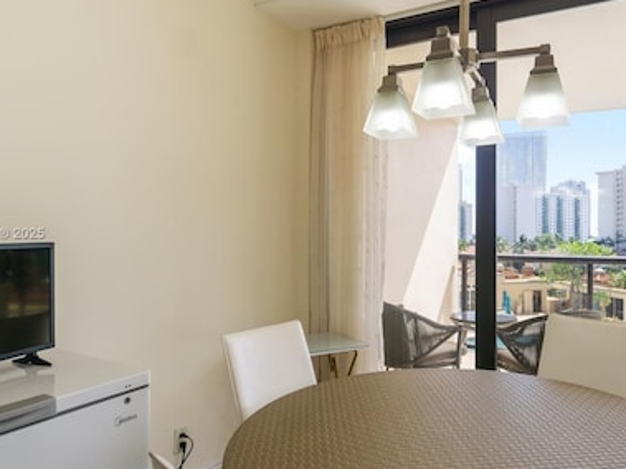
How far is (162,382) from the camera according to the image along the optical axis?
2.44 metres

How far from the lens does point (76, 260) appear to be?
6.83 feet

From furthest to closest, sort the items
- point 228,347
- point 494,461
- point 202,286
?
point 202,286, point 228,347, point 494,461

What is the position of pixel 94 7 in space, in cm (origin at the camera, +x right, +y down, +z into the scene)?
(-90, -95, 214)

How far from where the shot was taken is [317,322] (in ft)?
10.3

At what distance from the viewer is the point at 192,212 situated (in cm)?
258

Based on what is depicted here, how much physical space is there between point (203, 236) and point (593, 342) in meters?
1.93

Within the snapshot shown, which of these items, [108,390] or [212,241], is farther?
[212,241]

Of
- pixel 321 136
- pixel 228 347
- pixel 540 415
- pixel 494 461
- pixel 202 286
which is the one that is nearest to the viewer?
pixel 494 461

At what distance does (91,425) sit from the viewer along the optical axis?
1.55 m

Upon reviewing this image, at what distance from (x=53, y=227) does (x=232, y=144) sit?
3.55 ft

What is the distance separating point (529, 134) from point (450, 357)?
1.46 metres

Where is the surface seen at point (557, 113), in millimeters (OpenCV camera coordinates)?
(703, -348, 1336)

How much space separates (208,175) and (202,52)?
645mm

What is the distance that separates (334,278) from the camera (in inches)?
120

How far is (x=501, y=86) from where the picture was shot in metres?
2.85

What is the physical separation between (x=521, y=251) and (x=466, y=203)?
1.45 ft

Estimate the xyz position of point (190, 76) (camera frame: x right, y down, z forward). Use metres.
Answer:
(-0.61, -0.80, 2.57)

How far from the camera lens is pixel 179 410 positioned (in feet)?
8.30

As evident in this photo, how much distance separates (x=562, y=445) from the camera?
4.00 feet

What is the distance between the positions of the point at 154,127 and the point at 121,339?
3.21ft

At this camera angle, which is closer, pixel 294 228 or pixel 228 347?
pixel 228 347
